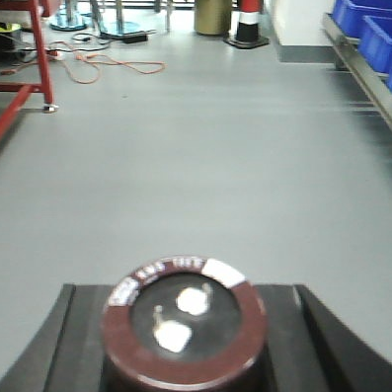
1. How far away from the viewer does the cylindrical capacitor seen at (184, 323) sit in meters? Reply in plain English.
I'd estimate 0.10 meters.
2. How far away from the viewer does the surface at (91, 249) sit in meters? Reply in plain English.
I'd estimate 1.74 meters.
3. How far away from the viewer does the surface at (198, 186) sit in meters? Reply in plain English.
I'd estimate 2.04 meters.
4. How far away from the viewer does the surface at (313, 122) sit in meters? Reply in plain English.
I'd estimate 2.49 meters.
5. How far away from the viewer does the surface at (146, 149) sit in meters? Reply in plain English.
I'd estimate 2.28 meters.
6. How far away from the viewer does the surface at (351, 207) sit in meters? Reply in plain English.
I'd estimate 1.92 meters.
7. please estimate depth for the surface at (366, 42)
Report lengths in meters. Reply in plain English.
It's roughly 2.21 meters from the lens.
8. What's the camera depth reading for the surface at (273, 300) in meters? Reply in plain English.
It's 0.12 meters away.
